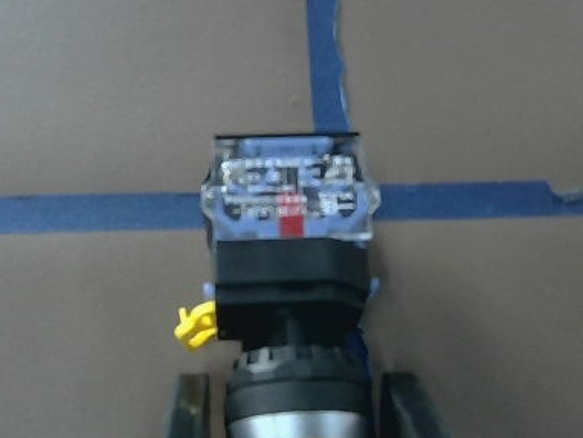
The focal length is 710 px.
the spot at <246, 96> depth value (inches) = 7.4
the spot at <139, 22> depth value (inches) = 7.7
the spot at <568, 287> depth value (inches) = 6.9
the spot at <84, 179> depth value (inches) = 7.0
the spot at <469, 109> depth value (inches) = 7.5
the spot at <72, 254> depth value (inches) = 6.7
